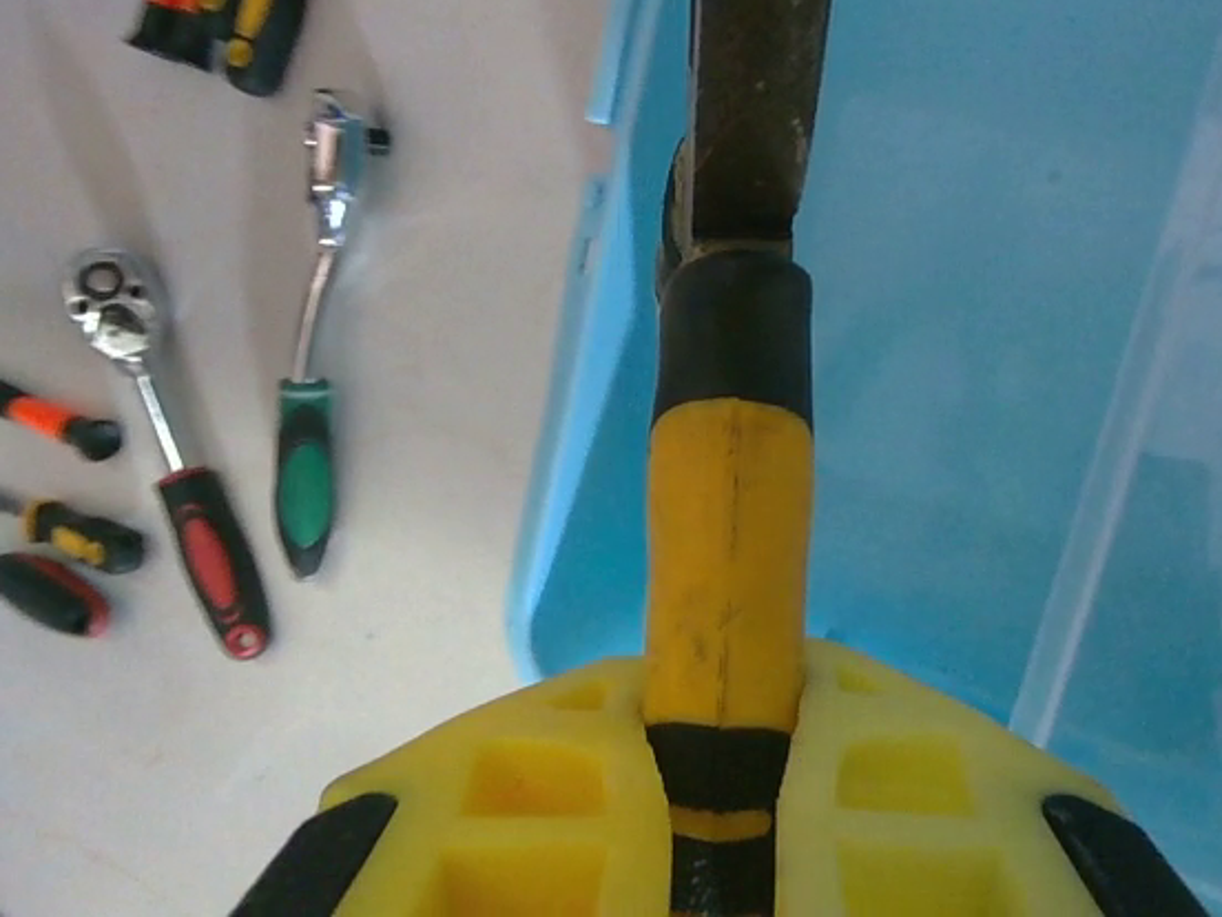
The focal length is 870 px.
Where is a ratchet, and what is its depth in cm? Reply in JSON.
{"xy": [116, 302], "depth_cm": 29.6}
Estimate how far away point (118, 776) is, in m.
0.34
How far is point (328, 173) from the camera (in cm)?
25.3
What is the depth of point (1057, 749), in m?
0.20
